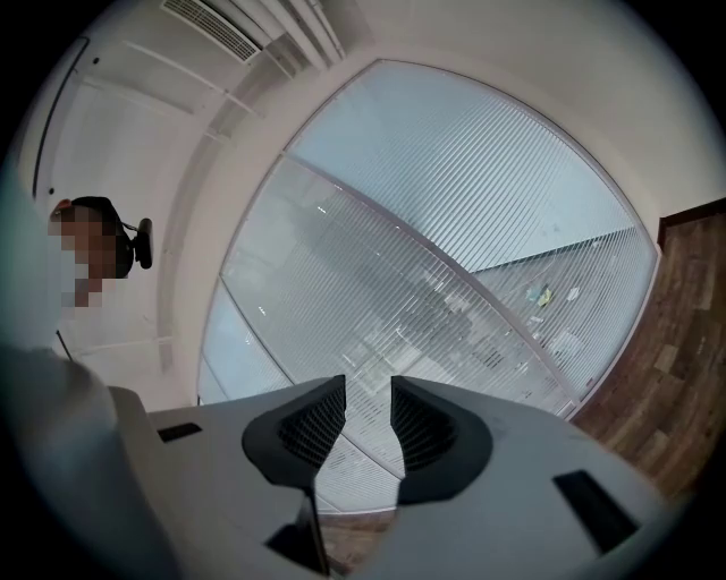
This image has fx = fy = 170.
In camera coordinates, pixel 235,192 has a depth of 983 mm.
The direct distance between pixel 235,192 and pixel 396,244 works out to 1254 mm.
Measured from the camera, pixel 505,160 is 471 mm away.
Relative to the camera, pixel 290,296 sits at a depth of 849 mm.
From pixel 505,160 to pixel 427,313 it is 708 mm.
The camera sees pixel 396,244 at a depth of 651 mm.
The nearer to the camera, of pixel 288,163 and pixel 427,313, is pixel 427,313.
In camera coordinates, pixel 420,164 has a depth of 592 mm.
